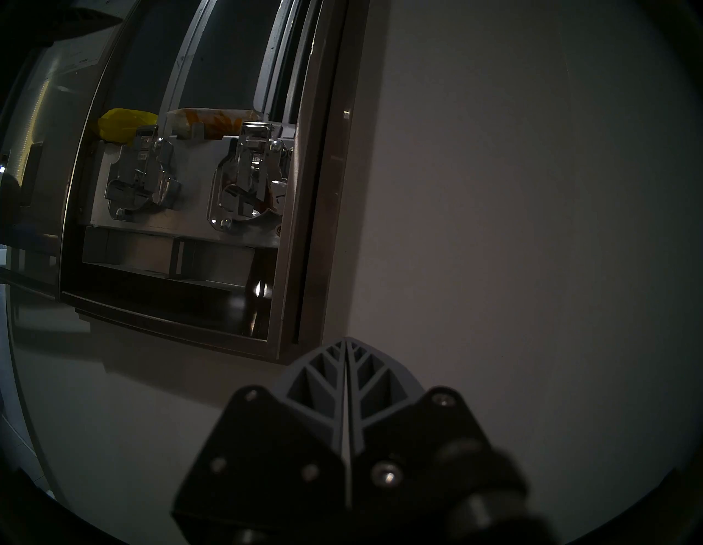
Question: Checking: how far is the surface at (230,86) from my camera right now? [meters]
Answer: 0.253

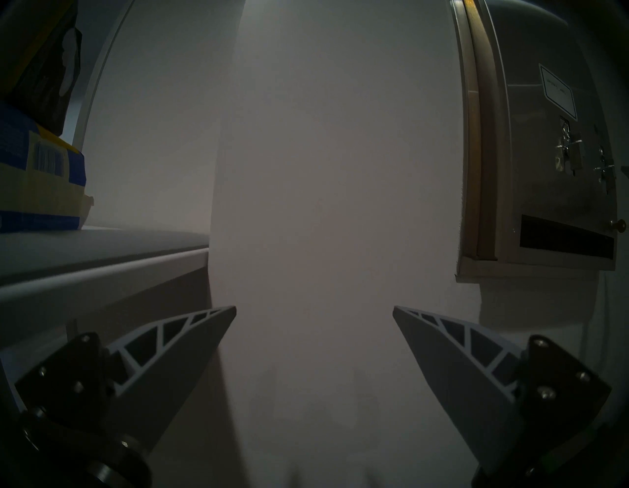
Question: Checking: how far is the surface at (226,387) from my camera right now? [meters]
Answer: 0.250

